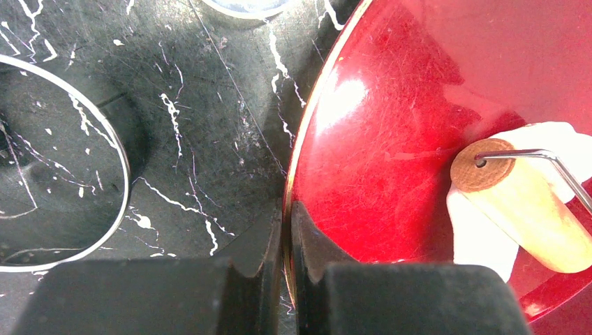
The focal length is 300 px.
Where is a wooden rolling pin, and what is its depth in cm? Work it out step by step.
Position in the image: (504, 186)
Edge pixels: (504, 231), (548, 185)
Apparent size = √((548 - 504)² + (231 - 185)²) = 64 px
True size ≈ 3.0 cm
Distance from the camera = focal length · true size / apparent size = 300 · 3.0 / 64 = 14.1 cm
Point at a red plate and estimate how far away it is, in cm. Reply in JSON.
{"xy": [449, 71], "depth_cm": 14.1}
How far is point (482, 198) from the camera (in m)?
0.145
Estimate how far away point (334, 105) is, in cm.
13.5
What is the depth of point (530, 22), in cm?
14.0
